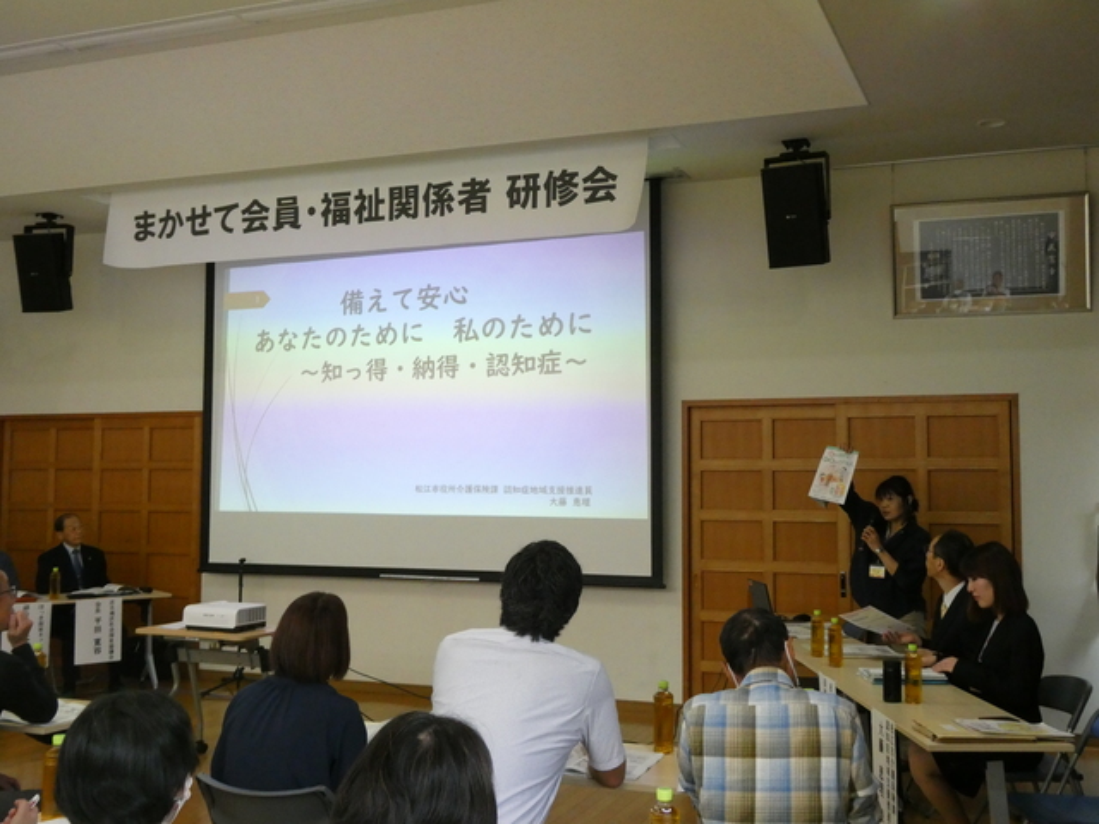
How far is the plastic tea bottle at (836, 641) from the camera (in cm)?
523.2
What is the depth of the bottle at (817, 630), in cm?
554.0
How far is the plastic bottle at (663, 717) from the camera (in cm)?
363.8
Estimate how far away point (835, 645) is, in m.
5.200
